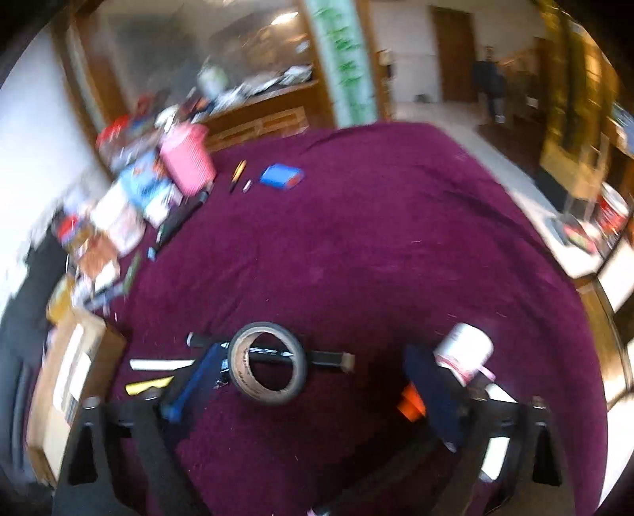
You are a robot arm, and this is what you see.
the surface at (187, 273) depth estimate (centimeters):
28.1
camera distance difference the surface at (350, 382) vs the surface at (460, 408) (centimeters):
9.7
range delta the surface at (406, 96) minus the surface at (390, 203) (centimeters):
283.6
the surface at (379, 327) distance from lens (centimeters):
18.2
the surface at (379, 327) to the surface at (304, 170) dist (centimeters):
30.6
